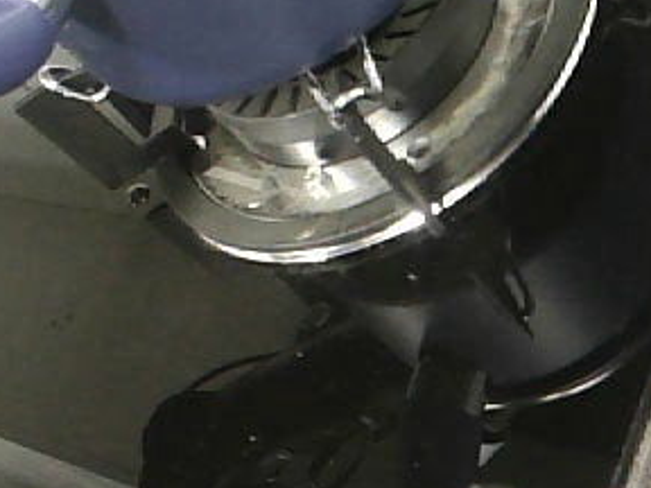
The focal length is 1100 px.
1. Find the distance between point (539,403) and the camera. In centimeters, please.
Depth: 29.0cm.
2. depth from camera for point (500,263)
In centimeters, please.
Looks like 32.4cm.
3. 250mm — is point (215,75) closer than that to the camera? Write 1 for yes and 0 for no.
0
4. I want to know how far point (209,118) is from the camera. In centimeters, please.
I'd say 41.0cm.
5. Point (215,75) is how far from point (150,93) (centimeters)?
Close to 2.7cm.
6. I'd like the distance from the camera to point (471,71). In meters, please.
About 0.356m.
